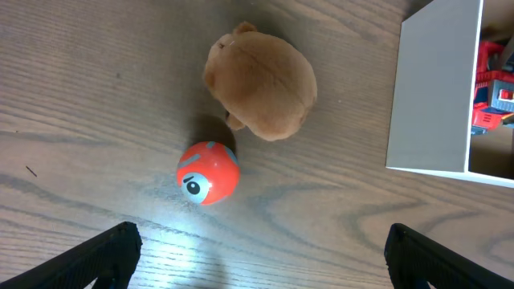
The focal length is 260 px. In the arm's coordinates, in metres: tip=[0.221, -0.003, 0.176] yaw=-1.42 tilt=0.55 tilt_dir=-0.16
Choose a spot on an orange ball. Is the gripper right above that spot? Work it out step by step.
Orange ball: at (209, 173)
Where the gripper would land: (227, 192)
Gap right in the image ≈ -0.018 m
Gap up in the image ≈ 0.017 m
Image right, in the arm's axes = (cos(yaw), sin(yaw)) = (cos(-1.42), sin(-1.42)) = (0.150, -0.989)
Image up, in the arm's axes = (-sin(yaw), cos(yaw)) = (0.989, 0.150)
Move = gap right × image right + gap up × image up = -0.018 × (0.150, -0.989) + 0.017 × (0.989, 0.150) = (0.014, 0.020) m
Goal = tip + move = (0.221, -0.003) + (0.014, 0.020) = (0.235, 0.017) m
Distance to move = √(0.014² + 0.020²) = 0.024 m
Lined up (within 0.02 m)? 0.024 ≥ 0.02, so no
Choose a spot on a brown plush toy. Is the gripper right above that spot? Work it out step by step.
Brown plush toy: at (262, 84)
Where the gripper would land: (227, 192)
Gap right in the image ≈ 0.023 m
Gap up in the image ≈ 0.091 m
Image right, in the arm's axes = (cos(yaw), sin(yaw)) = (cos(-1.42), sin(-1.42)) = (0.150, -0.989)
Image up, in the arm's axes = (-sin(yaw), cos(yaw)) = (0.989, 0.150)
Move = gap right × image right + gap up × image up = 0.023 × (0.150, -0.989) + 0.091 × (0.989, 0.150) = (0.093, -0.009) m
Goal = tip + move = (0.221, -0.003) + (0.093, -0.009) = (0.314, -0.012) m
Distance to move = √(0.093² + (-0.009)²) = 0.093 m
Lined up (within 0.02 m)? 0.093 ≥ 0.02, so no
